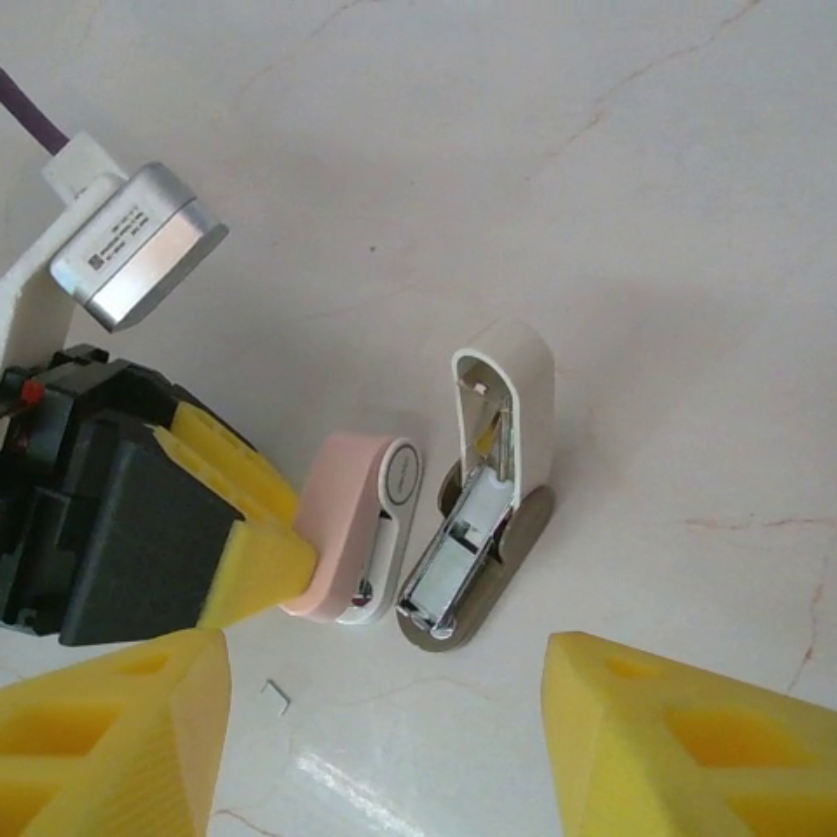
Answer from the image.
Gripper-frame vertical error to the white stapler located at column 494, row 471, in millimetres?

down 35 millimetres

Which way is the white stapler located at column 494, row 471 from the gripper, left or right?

right

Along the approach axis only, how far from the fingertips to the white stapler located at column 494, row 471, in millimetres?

110 millimetres

